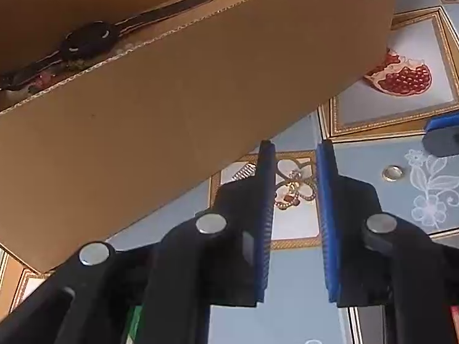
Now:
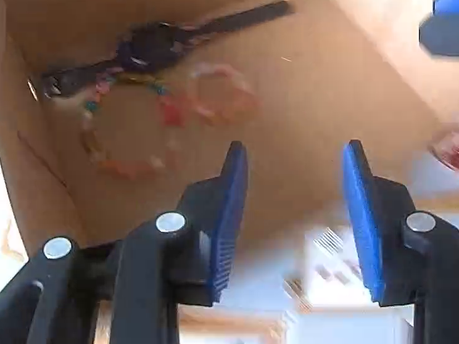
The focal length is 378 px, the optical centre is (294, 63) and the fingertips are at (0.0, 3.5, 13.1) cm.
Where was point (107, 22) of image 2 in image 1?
[48, 25]
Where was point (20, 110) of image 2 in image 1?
out of view
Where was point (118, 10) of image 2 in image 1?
[57, 12]
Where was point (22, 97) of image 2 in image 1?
out of view
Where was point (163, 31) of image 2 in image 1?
[98, 26]
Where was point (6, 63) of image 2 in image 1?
out of view
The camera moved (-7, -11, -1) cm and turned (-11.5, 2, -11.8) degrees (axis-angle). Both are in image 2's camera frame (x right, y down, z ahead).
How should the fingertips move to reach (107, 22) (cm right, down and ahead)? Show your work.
In image 1: (48, 25)
Lens distortion: too large to triangulate
Estimated depth ≈ 29.2 cm
Right of the camera ≈ -15.9 cm
Down from the camera ≈ -3.5 cm
Offset = (right, down, depth) − fingertips = (-15.9, -3.5, 29.2) − (0.0, 3.5, 13.1) = (-15.9, -7.0, 16.1) cm
Would closing now pinch that exact spot? no
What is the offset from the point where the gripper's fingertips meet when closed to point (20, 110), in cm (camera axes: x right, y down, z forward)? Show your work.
In image 1: out of view, so can't triangulate
Estimated depth ≈ 20.3 cm
Right of the camera ≈ -18.4 cm
Down from the camera ≈ 3.1 cm
Offset = (right, down, depth) − fingertips = (-18.4, 3.1, 20.3) − (0.0, 3.5, 13.1) = (-18.4, -0.4, 7.2) cm
Would closing now pinch that exact spot? no
